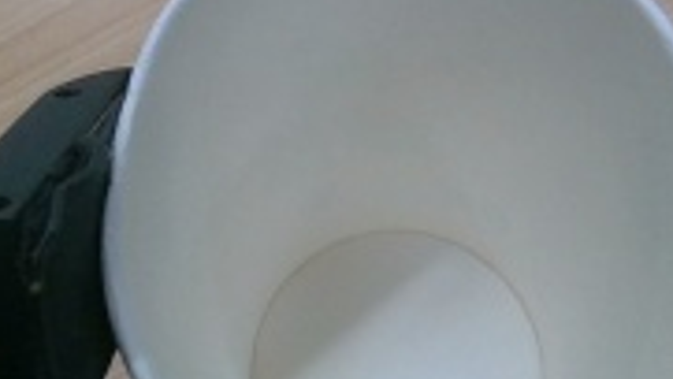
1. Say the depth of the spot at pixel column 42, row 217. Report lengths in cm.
The camera is 7.4 centimetres from the spot at pixel column 42, row 217.
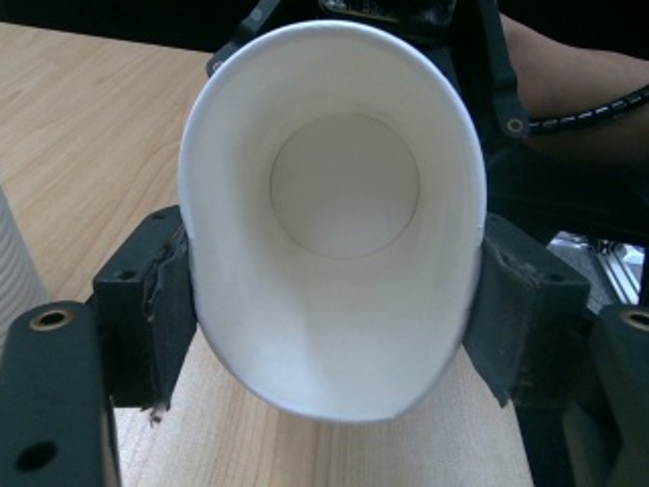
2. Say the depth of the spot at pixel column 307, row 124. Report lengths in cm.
The camera is 11.7 centimetres from the spot at pixel column 307, row 124.
